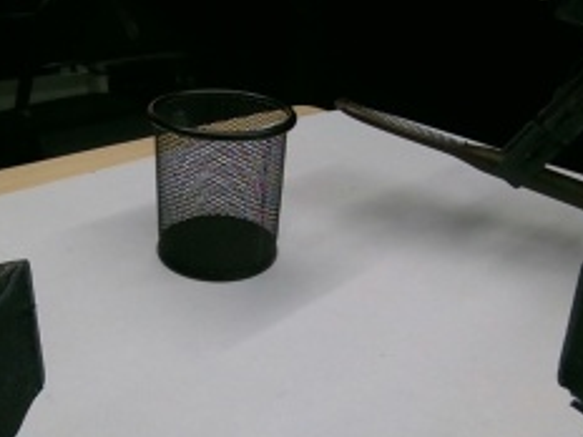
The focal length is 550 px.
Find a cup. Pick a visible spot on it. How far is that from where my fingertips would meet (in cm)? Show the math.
Where the fingertips would meet: pixel (314, 291), depth ≈ 11.2 cm
Cup: pixel (202, 247), depth ≈ 34.1 cm
Forward = object depth − fingertip depth = 34.1 − 11.2 = 22.9 cm
Right of the fingertips ≈ -5.0 cm
Down from the fingertips ≈ -2.3 cm
Total distance = √(forward² + right² + down²) = √(22.9² + (-5.0)² + (-2.3)²) = 23.6 cm
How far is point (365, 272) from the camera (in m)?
0.374
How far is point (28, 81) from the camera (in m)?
0.968
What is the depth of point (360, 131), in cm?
63.1
